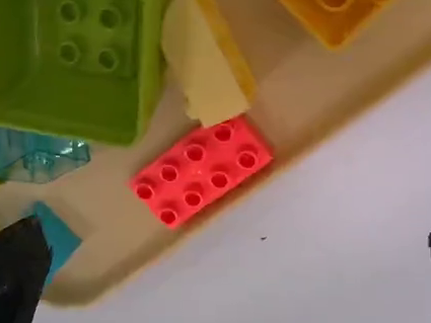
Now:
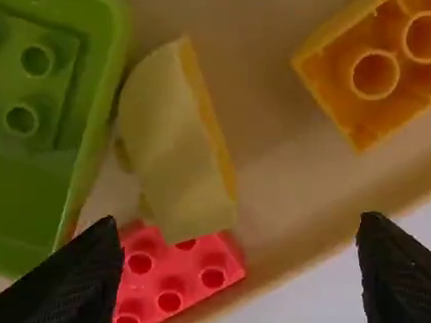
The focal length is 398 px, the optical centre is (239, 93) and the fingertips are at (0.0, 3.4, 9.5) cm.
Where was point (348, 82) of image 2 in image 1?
[317, 0]
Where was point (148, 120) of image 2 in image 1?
[181, 45]
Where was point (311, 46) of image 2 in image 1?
out of view
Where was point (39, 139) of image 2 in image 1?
[120, 70]
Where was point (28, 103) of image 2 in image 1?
[110, 48]
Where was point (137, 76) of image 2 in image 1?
[169, 15]
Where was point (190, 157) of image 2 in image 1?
[213, 68]
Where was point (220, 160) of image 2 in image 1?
[234, 68]
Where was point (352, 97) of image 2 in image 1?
[322, 11]
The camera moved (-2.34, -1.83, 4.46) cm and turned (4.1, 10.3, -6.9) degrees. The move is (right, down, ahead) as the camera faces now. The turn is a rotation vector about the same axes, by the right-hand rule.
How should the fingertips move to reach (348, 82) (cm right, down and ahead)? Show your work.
Same point in image 1: (317, 0)
Lens distortion: small
Without the rotation = (317, 0) rotated by (-4.1, -10.3, 6.9) degrees = (253, 37)
Disparity in x = 253 - 348 = -95 px
Pixels from centre = 253 - 239 = 14 px
Depth = (focal length * move right - pixels from centre * move ahead) / disparity = (398 * (-2.34) - 14 * 4.46) / (-95) = (-931.32 - 62.44) / (-95) = -993.76 / (-95) = 10.5 cm
Right of the camera = (x - centre x) * depth / focal length = (348 - 239) * 10.5 / 398 = 2.9 cm
Down from the camera = (y - centre y) * depth / focal length = (82 - 93) * 10.5 / 398 = -0.3 cm
Offset = (right, down, depth) - fingertips = (2.9, -0.3, 10.5) - (0.0, 3.4, 9.5) = (2.9, -3.7, 1.0) cm
Between the fingers? no
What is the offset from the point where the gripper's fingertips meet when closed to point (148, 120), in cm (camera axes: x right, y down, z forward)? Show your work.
Same point in image 1: (181, 45)
Lens distortion: small
Without the rotation = (181, 45) rotated by (-4.1, -10.3, 6.9) degrees = (111, 61)
Disparity in y = 61 - 120 = -59 px
Pixels from centre = 61 - 93 = -32 px
Depth = (focal length * move down - pixels from centre * move ahead) / disparity = (398 * (-1.83) - (-32) * 4.46) / (-59) = (-728.34 - (-142.72)) / (-59) = -585.62 / (-59) = 9.9 cm
Right of the camera = (x - centre x) * depth / focal length = (148 - 239) * 9.9 / 398 = -2.3 cm
Down from the camera = (y - centre y) * depth / focal length = (120 - 93) * 9.9 / 398 = 0.7 cm
Offset = (right, down, depth) - fingertips = (-2.3, 0.7, 9.9) - (0.0, 3.4, 9.5) = (-2.3, -2.7, 0.4) cm
Between the fingers? no
